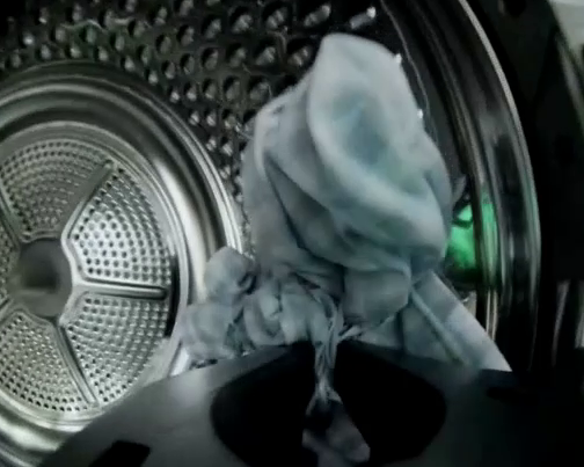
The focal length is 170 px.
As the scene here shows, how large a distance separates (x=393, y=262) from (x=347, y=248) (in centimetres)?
2.3

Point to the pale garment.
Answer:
(345, 191)

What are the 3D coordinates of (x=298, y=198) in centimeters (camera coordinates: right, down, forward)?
(0.3, -1.7, 8.7)

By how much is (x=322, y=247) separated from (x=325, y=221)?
0.013 meters

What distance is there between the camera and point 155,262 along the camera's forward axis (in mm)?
231

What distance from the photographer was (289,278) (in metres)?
0.098

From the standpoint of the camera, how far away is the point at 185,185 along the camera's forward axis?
0.258m

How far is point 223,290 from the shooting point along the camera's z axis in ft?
0.330

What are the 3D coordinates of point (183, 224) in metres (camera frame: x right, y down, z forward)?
(-0.172, -0.018, 0.264)

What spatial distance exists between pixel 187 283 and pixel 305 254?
0.243 m

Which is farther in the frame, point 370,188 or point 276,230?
point 276,230

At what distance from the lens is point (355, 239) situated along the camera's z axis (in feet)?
0.251

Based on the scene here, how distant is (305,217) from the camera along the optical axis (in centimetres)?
8.7

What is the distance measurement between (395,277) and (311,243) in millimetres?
45

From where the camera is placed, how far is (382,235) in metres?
0.070

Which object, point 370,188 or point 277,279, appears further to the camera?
point 277,279

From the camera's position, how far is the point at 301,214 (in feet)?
0.288

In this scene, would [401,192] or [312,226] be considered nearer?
[401,192]
